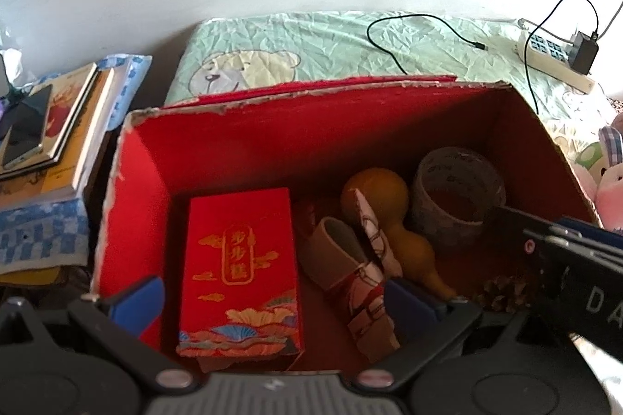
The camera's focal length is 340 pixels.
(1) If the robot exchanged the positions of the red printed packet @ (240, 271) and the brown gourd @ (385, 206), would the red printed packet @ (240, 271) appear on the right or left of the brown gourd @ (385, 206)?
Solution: Right
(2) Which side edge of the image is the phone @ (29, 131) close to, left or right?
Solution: Left
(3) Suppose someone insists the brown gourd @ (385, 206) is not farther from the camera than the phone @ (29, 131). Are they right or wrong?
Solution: Right
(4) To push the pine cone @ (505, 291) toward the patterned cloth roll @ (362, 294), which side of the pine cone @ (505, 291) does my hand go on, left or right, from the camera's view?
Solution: Right
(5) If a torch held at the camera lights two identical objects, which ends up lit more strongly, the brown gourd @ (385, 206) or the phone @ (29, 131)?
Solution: The brown gourd
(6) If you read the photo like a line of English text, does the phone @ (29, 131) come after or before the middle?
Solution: Before
